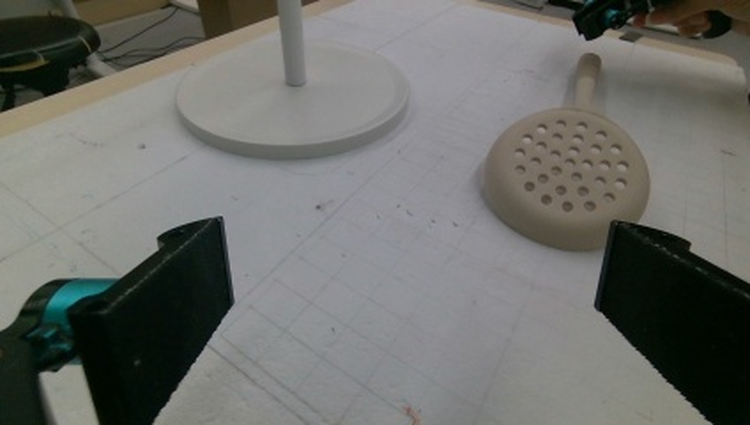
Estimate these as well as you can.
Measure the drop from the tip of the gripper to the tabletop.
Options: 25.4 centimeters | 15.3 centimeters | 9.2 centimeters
9.2 centimeters

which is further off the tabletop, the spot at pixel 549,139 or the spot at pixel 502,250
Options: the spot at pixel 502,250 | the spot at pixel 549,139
the spot at pixel 549,139

